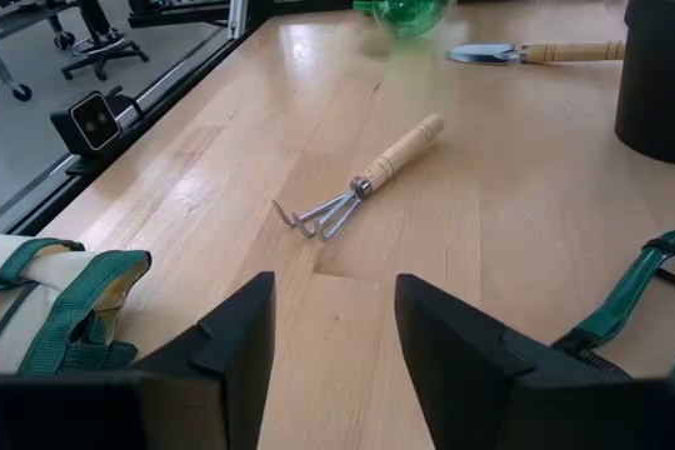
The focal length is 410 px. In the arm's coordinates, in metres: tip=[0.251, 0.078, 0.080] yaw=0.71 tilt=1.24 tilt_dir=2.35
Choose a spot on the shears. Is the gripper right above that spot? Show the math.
Shears: pixel (624, 298)
Going straight down, the gripper lands at: (365, 429)
Gap right in the picture ≈ 0.123 m
Gap up in the picture ≈ 0.047 m
Picture right, in the arm's axes = (cos(yaw), sin(yaw)) = (cos(0.71), sin(0.71)) = (0.758, 0.652)
Picture up, in the arm's axes = (-sin(yaw), cos(yaw)) = (-0.652, 0.758)
Move = gap right × picture right + gap up × picture up = 0.123 × (0.758, 0.652) + 0.047 × (-0.652, 0.758) = (0.063, 0.116) m
New position = tip + move = (0.251, 0.078) + (0.063, 0.116) = (0.314, 0.194) m
Distance to move = √(0.063² + 0.116²) = 0.132 m
Lined up (within 0.02 m)? 0.132 ≥ 0.02, so no
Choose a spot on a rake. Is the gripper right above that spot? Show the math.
Rake: pixel (366, 181)
Going straight down, the gripper lands at: (365, 429)
Gap right in the picture ≈ 0.019 m
Gap up in the picture ≈ 0.156 m
Picture right, in the arm's axes = (cos(yaw), sin(yaw)) = (cos(0.71), sin(0.71)) = (0.758, 0.652)
Picture up, in the arm's axes = (-sin(yaw), cos(yaw)) = (-0.652, 0.758)
Move = gap right × picture right + gap up × picture up = 0.019 × (0.758, 0.652) + 0.156 × (-0.652, 0.758) = (-0.087, 0.131) m
New position = tip + move = (0.251, 0.078) + (-0.087, 0.131) = (0.164, 0.209) m
Distance to move = √((-0.087)² + 0.131²) = 0.157 m
Lined up (within 0.02 m)? 0.157 ≥ 0.02, so no
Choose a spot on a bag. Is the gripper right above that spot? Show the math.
Bag: pixel (5, 300)
Going straight down, the gripper lands at: (365, 429)
Gap right in the picture ≈ -0.154 m
Gap up in the picture ≈ 0.044 m
Picture right, in the arm's axes = (cos(yaw), sin(yaw)) = (cos(0.71), sin(0.71)) = (0.758, 0.652)
Picture up, in the arm's axes = (-sin(yaw), cos(yaw)) = (-0.652, 0.758)
Move = gap right × picture right + gap up × picture up = -0.154 × (0.758, 0.652) + 0.044 × (-0.652, 0.758) = (-0.145, -0.067) m
New position = tip + move = (0.251, 0.078) + (-0.145, -0.067) = (0.106, 0.011) m
Distance to move = √((-0.145)² + (-0.067)²) = 0.160 m
Lined up (within 0.02 m)? 0.160 ≥ 0.02, so no
